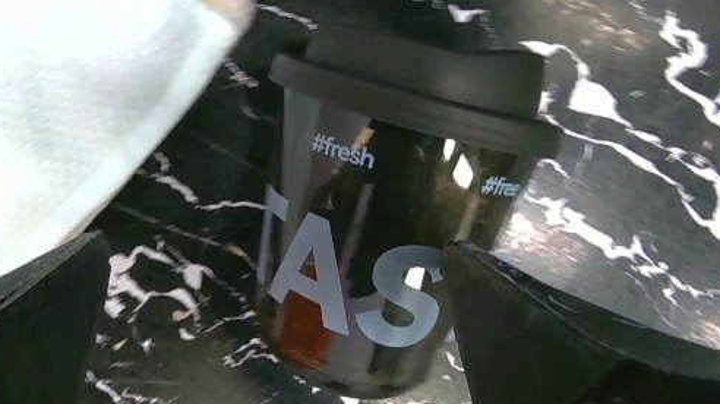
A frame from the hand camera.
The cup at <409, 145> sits 0.145 meters from the camera.
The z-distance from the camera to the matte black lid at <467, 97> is 0.144 meters.
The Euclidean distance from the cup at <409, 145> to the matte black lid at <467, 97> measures 0.019 meters.
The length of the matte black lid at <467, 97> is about 0.074 meters.
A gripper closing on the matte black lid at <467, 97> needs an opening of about 0.022 meters.
